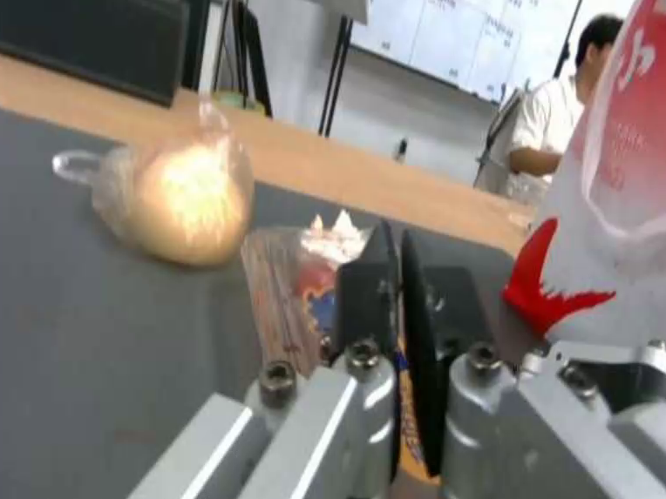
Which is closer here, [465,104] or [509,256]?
[509,256]

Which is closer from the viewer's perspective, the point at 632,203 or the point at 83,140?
the point at 632,203

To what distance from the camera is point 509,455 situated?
81mm

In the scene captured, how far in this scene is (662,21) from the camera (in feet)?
0.85

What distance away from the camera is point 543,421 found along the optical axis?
70 millimetres

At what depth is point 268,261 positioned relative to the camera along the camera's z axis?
0.956 ft

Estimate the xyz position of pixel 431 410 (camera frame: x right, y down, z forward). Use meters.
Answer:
(0.024, 0.029, 0.100)

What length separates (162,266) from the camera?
11.25 inches

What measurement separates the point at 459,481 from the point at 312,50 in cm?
293.4

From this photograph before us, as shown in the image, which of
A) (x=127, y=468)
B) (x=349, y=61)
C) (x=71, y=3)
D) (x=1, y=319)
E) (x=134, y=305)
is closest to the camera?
(x=127, y=468)

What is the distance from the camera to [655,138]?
262mm

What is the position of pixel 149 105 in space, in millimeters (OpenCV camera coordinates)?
(-223, -132, 535)

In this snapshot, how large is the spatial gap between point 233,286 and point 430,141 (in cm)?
312.5

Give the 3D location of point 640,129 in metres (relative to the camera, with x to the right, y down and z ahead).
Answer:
(0.209, -0.062, 0.272)

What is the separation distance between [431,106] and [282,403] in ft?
10.64

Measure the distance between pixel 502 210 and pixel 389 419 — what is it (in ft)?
2.45

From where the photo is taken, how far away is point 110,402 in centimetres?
19.5

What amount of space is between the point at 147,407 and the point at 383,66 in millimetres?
2979

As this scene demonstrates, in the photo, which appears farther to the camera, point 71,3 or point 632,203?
point 71,3

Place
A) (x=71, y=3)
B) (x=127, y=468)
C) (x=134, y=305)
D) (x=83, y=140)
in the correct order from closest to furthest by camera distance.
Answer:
1. (x=127, y=468)
2. (x=134, y=305)
3. (x=83, y=140)
4. (x=71, y=3)

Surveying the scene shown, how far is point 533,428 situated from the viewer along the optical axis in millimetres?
73

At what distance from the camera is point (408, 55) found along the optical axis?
2817 mm

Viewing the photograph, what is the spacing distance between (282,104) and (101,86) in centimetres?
245.2
